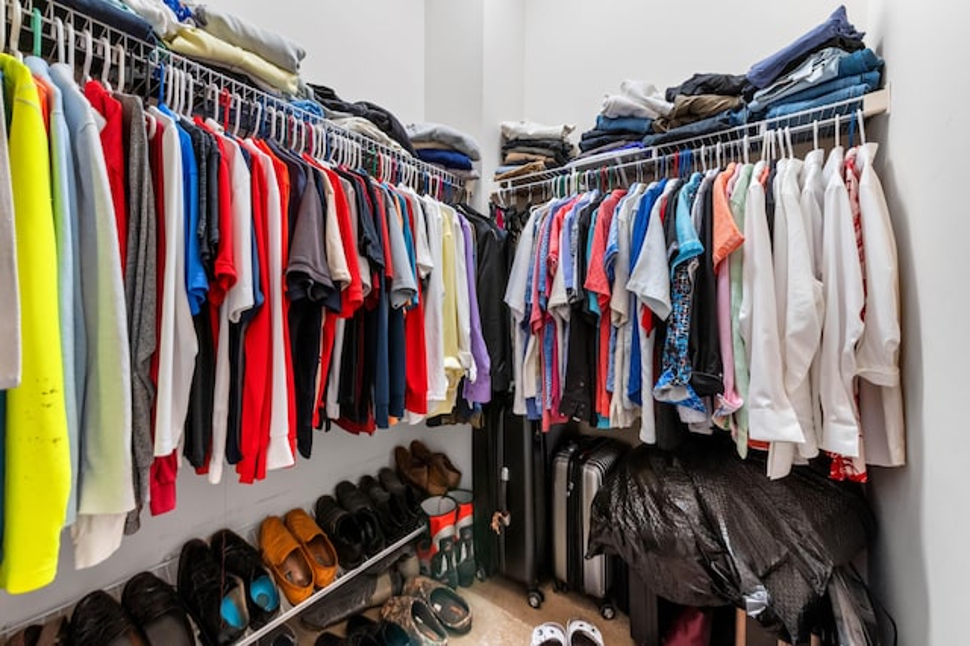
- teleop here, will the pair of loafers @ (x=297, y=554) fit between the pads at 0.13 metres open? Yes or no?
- No.
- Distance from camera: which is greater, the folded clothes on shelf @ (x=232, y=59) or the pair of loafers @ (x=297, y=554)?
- The pair of loafers.
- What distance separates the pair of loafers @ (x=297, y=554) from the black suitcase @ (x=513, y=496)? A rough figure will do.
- 69 centimetres.
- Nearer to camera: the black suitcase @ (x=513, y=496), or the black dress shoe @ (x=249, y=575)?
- The black dress shoe.
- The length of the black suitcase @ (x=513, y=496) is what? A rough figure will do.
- 71 centimetres.
